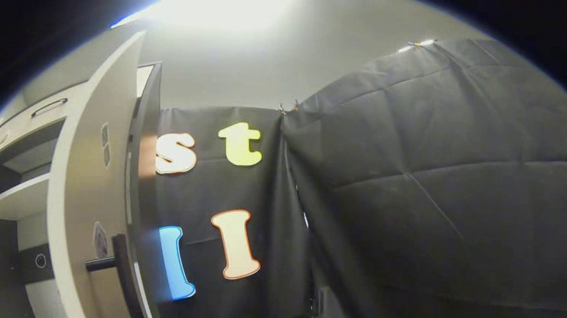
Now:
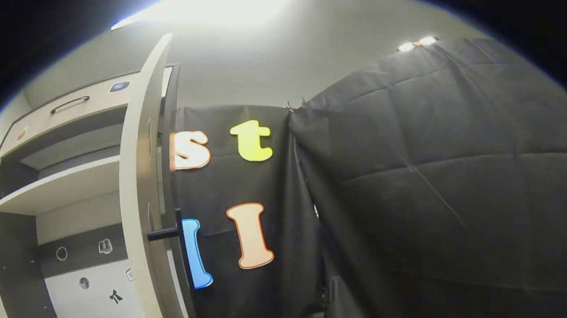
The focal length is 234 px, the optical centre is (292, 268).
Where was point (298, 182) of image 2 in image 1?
[287, 189]
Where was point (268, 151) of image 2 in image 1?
[257, 155]
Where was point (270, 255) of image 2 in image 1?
[256, 265]
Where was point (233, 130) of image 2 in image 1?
[221, 133]
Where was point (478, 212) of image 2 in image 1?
[479, 224]
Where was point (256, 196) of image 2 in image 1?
[243, 203]
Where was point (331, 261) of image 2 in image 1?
[321, 271]
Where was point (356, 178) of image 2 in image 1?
[347, 185]
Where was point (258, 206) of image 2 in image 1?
[245, 214]
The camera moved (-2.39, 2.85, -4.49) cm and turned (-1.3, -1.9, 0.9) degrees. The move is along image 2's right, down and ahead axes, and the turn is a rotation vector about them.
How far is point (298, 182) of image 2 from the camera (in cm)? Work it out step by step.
In image 1: (287, 189)
Lens distortion: too large to triangulate
Estimated depth ~ 106.7 cm
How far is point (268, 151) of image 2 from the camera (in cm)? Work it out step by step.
In image 1: (257, 155)
Lens distortion: too large to triangulate
Estimated depth ~ 102.5 cm
